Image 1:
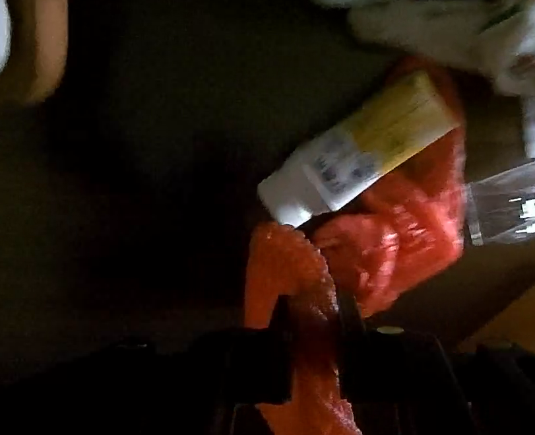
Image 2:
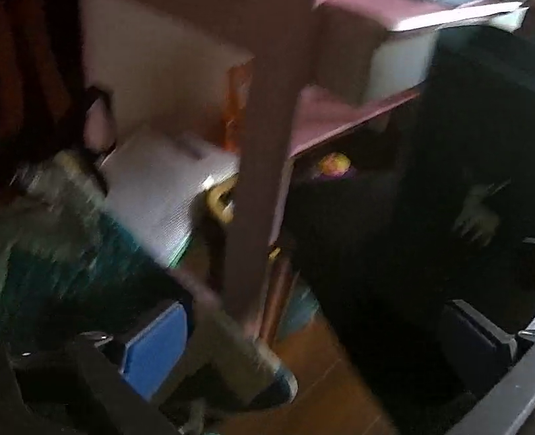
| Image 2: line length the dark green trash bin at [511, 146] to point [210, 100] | 811 millimeters |
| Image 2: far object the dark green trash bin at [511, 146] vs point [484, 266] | point [484, 266] |
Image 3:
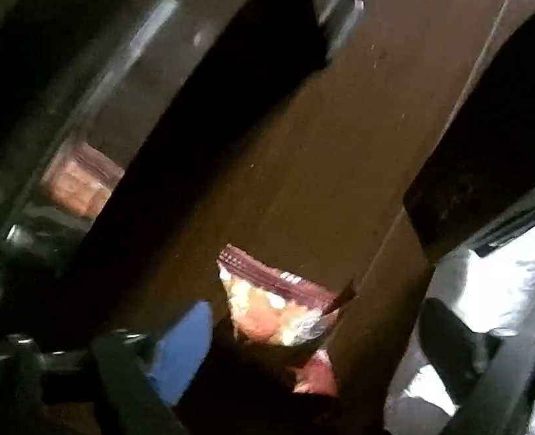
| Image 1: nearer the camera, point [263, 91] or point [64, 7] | point [64, 7] |
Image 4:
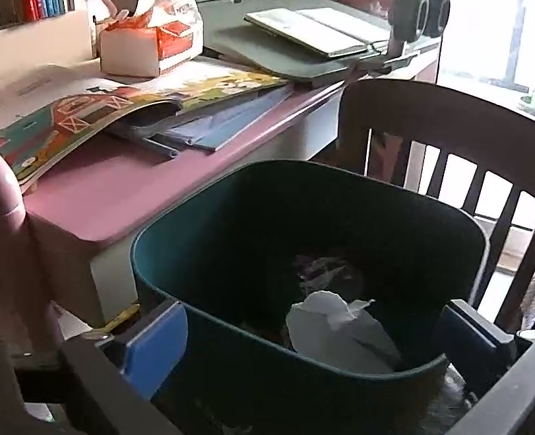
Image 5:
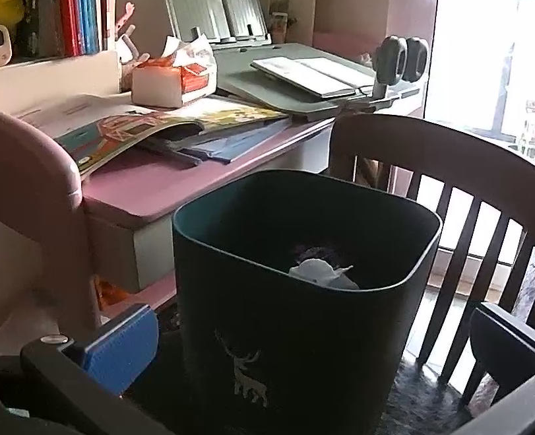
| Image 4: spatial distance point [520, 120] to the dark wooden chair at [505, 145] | 34 millimeters |
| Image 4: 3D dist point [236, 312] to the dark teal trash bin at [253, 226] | 83 millimeters |
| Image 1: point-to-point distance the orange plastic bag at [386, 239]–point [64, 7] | 249 millimeters |
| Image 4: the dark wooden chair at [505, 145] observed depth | 499 millimeters |
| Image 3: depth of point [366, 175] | 198 millimeters |
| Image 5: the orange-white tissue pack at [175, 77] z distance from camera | 691 millimeters |
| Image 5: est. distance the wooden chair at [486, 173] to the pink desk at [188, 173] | 376 millimeters |
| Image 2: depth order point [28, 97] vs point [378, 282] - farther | point [28, 97] |
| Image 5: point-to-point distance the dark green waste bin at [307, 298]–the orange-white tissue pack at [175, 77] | 455 millimeters |
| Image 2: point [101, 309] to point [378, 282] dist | 321 millimeters |
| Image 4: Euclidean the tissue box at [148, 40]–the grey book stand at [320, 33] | 302 millimeters |
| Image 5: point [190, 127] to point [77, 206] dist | 191 millimeters |
